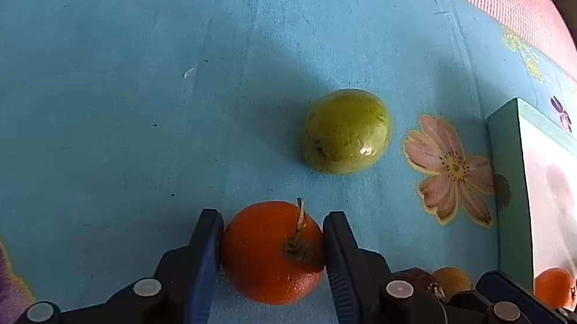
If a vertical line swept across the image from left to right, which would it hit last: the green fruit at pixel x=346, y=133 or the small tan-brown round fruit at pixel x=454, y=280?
the small tan-brown round fruit
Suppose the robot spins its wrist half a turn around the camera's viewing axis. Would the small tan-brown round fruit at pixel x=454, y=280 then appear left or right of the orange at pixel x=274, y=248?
left
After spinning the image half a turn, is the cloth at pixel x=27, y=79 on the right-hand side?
yes
